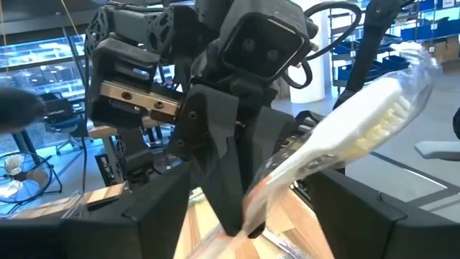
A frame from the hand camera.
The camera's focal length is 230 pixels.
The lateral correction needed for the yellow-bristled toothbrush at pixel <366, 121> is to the right.
